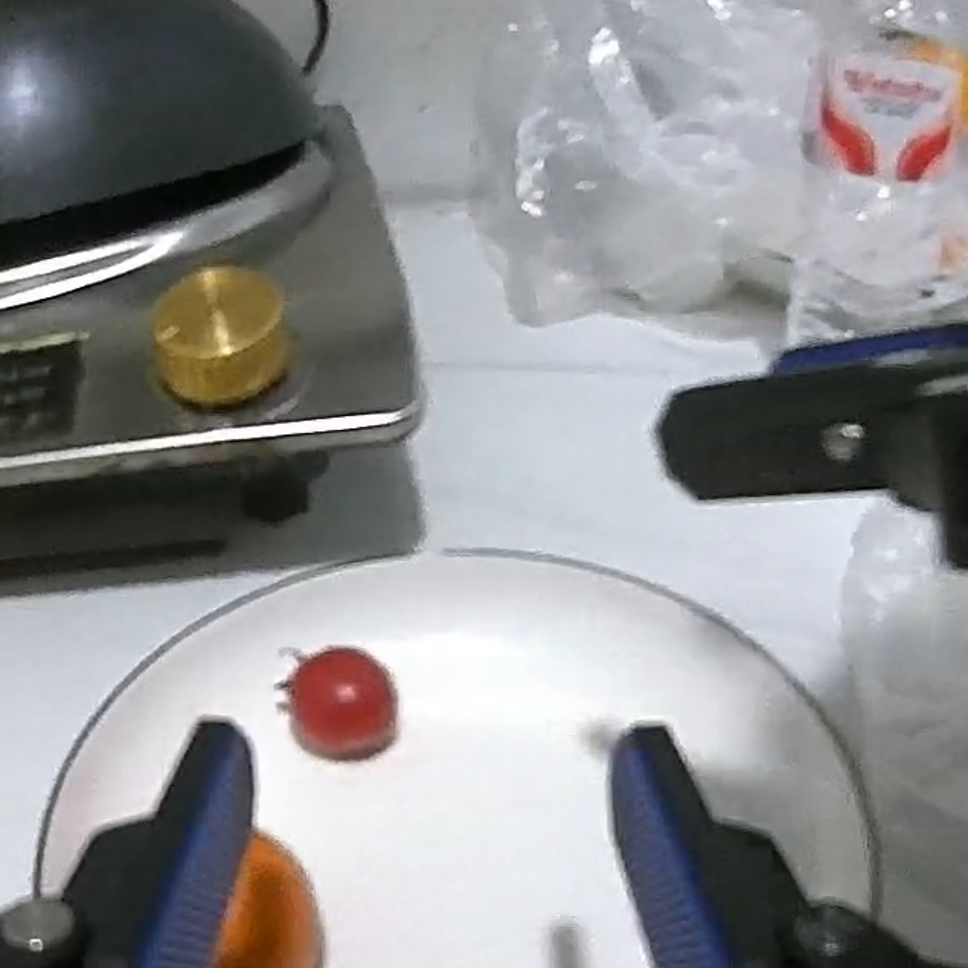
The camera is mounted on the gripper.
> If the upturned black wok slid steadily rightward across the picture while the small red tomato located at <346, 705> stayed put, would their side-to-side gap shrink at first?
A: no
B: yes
B
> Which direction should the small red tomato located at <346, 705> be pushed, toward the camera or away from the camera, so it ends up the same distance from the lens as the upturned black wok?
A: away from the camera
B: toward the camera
A
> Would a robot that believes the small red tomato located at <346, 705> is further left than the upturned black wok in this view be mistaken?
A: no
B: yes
B
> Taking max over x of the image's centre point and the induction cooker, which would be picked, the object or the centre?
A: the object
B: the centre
B
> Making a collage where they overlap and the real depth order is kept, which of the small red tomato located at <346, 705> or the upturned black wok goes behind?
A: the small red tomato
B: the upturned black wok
B
